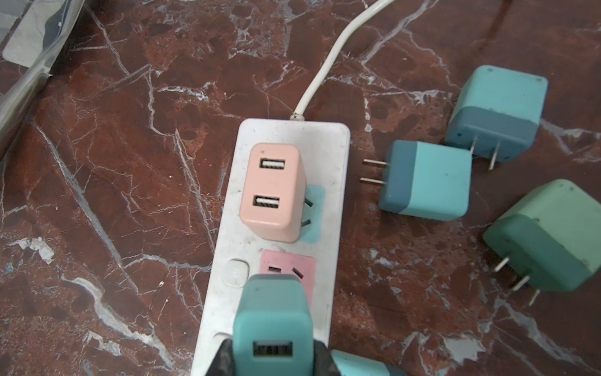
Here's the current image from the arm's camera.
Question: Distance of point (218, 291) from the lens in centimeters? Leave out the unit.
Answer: 15.5

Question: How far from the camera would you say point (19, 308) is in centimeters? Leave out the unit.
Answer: 19.2

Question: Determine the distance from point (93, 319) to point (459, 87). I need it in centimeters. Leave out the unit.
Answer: 33.3

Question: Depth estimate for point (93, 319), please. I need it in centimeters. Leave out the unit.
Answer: 18.4

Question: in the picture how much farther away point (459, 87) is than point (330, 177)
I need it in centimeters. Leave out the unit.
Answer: 4.4

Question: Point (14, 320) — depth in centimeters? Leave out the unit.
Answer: 18.9

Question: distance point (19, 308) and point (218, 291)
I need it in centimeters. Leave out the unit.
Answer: 20.1

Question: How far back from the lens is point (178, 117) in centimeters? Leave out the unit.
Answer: 23.1

